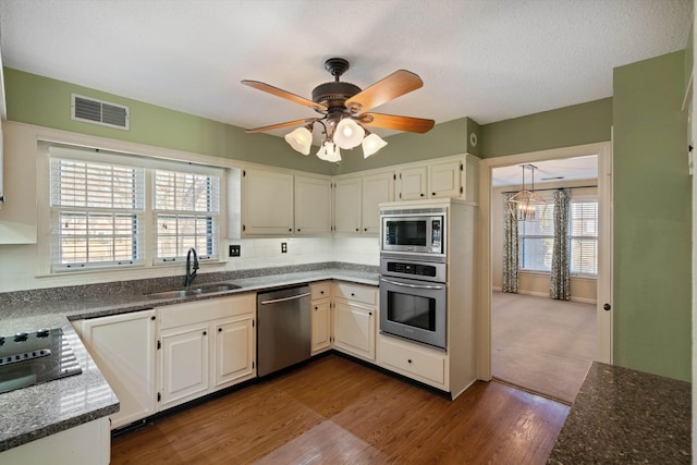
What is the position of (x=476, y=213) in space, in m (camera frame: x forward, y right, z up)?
(3.17, 1.25, 0.18)

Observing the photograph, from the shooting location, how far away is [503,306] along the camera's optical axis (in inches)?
239

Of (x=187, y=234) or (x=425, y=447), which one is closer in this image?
(x=425, y=447)

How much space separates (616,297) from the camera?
2.01m

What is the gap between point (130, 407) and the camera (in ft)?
7.39

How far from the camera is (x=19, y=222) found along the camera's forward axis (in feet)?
7.01

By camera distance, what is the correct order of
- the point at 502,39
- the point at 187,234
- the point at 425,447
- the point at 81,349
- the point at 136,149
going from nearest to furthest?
the point at 81,349 < the point at 502,39 < the point at 425,447 < the point at 136,149 < the point at 187,234

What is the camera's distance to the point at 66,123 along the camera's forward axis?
2328 millimetres

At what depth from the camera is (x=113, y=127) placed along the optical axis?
252 centimetres

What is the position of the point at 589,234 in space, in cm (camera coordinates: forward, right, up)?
(638, 475, -4)

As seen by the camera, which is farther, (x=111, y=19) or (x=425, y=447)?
(x=425, y=447)

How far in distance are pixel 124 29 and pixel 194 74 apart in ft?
1.67

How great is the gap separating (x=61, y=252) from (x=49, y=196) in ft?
1.36

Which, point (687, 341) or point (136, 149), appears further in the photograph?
point (136, 149)

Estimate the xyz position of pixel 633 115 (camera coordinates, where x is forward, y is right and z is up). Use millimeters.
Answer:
(1966, 1727, 707)

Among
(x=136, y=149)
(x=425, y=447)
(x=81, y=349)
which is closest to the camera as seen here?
(x=81, y=349)

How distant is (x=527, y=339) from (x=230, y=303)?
12.6 ft

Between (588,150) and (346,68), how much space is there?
2062mm

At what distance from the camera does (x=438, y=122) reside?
314 cm

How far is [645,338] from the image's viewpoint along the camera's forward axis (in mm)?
1899

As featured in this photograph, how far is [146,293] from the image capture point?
109 inches

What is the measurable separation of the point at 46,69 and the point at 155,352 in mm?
2044

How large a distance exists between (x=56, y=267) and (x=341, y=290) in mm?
2435
